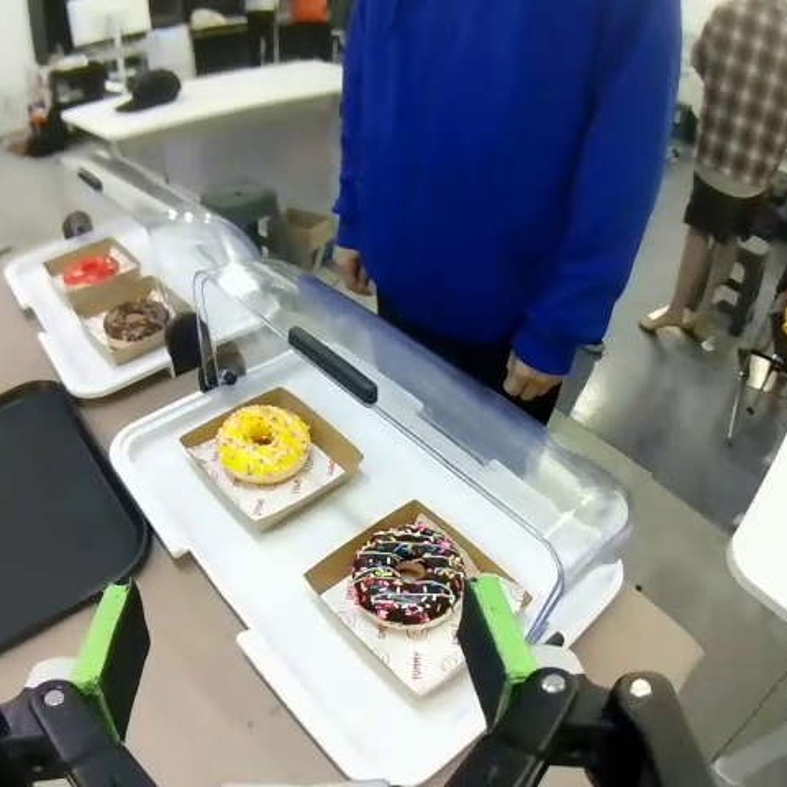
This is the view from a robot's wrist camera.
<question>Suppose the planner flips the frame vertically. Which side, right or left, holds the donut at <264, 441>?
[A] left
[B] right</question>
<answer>A</answer>
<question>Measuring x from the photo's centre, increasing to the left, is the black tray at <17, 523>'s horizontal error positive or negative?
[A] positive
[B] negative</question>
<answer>A</answer>
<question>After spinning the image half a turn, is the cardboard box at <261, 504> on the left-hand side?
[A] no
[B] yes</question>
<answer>A</answer>
